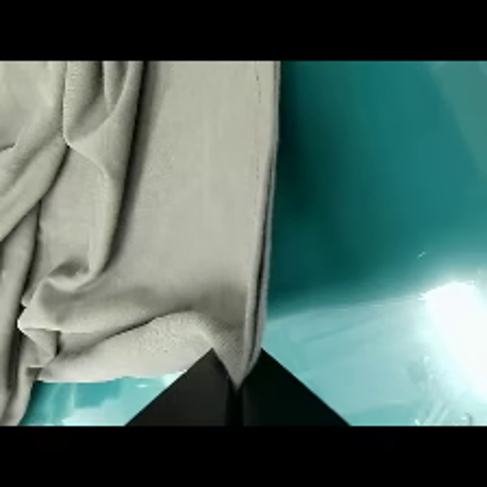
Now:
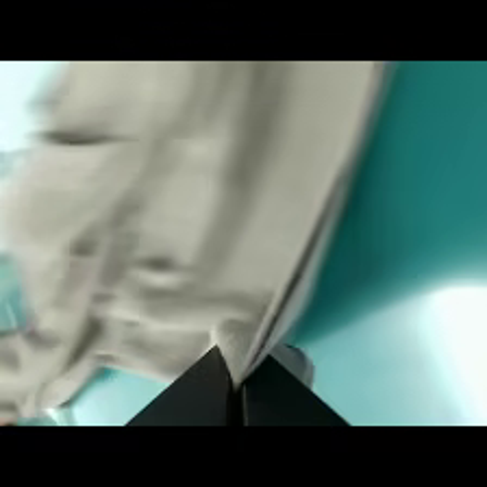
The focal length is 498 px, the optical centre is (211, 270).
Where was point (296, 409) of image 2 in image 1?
on the gripper
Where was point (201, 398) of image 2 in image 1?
on the gripper
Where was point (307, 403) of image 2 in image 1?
on the gripper
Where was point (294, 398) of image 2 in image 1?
on the gripper
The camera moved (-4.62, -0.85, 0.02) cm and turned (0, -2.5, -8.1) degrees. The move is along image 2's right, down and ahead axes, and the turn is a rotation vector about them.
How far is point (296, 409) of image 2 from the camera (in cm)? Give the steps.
In image 1: it moves with the camera, so can't triangulate
Estimated depth: about 11.1 cm
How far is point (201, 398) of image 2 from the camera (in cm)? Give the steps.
In image 1: it moves with the camera, so can't triangulate
Estimated depth: about 11.7 cm
